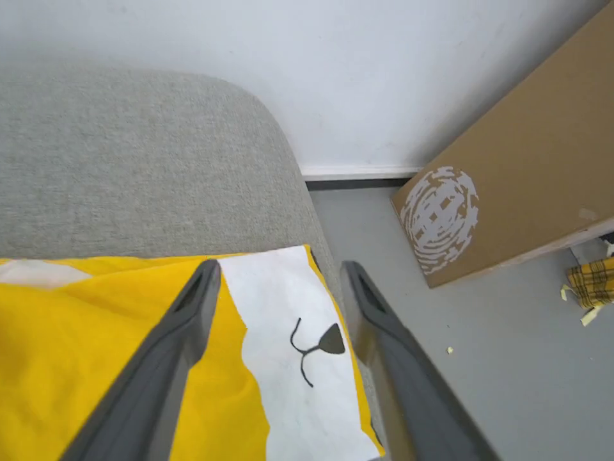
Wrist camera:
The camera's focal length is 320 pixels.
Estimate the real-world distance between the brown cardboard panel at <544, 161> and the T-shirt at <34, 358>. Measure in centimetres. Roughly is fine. Just about 63 cm.
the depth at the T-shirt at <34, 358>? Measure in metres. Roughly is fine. Depth: 0.12 m.
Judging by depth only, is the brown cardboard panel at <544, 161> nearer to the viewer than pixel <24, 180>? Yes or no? no
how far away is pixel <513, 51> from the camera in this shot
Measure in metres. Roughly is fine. It's about 0.52 m away.
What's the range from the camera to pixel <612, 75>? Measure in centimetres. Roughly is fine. 42 cm from the camera.
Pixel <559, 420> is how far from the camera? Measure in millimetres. About 682 mm from the camera.
